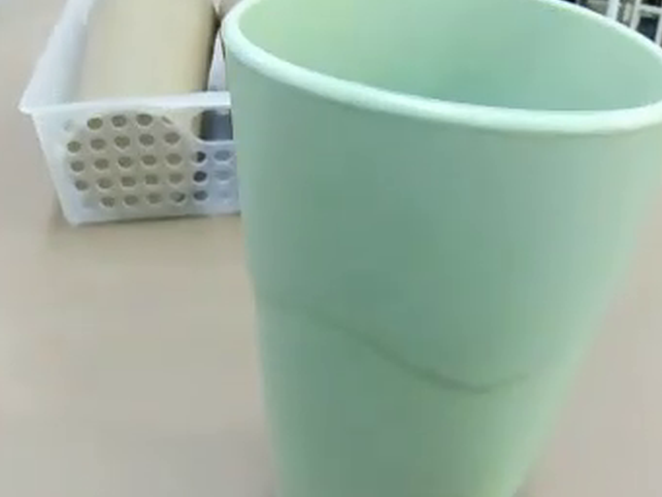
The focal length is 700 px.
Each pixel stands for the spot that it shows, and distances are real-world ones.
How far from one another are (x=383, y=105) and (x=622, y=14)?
131.94 inches

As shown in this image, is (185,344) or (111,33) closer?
(185,344)

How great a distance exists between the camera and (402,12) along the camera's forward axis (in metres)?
0.16

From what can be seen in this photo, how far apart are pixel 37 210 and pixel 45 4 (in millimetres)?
477

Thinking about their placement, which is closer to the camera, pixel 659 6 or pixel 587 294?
pixel 587 294

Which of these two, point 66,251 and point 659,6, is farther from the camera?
point 659,6

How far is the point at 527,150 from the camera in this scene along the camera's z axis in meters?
0.09

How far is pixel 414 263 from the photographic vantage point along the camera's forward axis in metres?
0.11

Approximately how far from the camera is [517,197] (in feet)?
0.32

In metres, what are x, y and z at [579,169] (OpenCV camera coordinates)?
(0.036, -0.012, 0.097)

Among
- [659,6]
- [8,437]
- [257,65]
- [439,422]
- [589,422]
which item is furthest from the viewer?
[659,6]

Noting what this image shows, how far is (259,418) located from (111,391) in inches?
2.37

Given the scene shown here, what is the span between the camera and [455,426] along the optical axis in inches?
5.17

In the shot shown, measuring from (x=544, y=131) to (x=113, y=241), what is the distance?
0.29 metres

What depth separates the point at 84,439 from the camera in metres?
0.24

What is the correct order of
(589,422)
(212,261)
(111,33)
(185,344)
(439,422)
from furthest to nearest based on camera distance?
(111,33) → (212,261) → (185,344) → (589,422) → (439,422)

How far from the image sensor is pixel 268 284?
13.4 centimetres

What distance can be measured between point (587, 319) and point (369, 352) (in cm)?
4.1

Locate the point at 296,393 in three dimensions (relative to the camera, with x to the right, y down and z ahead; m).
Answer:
(-0.007, 0.030, 0.144)

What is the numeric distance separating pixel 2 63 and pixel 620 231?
59.4 cm

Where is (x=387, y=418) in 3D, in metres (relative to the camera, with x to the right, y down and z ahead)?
(0.011, 0.033, 0.132)

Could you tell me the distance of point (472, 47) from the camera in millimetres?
162

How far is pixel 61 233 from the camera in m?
0.35
